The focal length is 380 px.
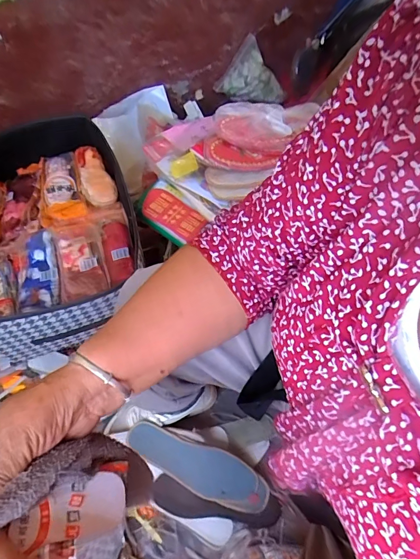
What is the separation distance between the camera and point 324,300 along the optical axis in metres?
0.272

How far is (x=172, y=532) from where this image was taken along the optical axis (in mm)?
693

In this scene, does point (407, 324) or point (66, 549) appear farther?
point (66, 549)

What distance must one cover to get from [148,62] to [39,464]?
3.740ft

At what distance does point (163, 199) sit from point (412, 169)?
0.595 m

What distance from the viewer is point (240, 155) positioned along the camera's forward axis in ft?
2.152

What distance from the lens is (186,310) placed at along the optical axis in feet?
1.132

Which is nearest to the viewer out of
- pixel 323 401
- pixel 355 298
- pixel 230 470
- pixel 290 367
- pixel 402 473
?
pixel 402 473

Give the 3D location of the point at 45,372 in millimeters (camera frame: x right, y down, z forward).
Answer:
(-323, 182, 755)

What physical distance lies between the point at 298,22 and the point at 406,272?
60.80 inches

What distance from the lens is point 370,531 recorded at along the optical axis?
0.802 ft

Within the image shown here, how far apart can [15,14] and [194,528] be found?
1.126 m

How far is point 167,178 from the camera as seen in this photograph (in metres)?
0.744

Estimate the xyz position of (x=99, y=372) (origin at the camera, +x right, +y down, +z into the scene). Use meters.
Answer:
(-0.090, 0.075, 0.312)

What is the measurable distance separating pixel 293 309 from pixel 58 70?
3.298ft

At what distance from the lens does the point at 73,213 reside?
0.776 metres

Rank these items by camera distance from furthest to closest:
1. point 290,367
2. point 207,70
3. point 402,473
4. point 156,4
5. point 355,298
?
point 207,70 > point 156,4 > point 290,367 > point 355,298 > point 402,473

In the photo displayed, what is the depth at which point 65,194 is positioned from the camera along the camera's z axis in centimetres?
81.0

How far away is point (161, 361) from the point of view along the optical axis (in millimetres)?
338

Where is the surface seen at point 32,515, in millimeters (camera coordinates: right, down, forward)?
(-128, 170, 277)

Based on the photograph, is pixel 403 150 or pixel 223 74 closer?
pixel 403 150

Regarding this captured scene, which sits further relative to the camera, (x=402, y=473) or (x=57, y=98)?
(x=57, y=98)

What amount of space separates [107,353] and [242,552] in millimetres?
555
